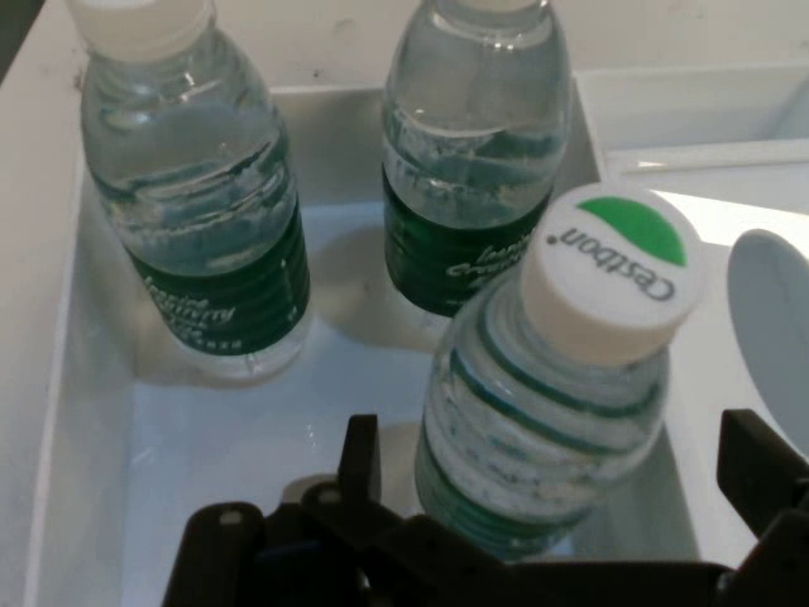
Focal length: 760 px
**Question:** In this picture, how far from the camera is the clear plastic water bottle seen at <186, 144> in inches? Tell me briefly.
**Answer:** Around 7.9in.

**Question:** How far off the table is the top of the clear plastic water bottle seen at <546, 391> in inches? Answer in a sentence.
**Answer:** Its top is 7.5in up.

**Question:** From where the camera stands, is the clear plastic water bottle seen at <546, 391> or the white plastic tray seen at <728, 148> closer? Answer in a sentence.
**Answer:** The clear plastic water bottle is closer.

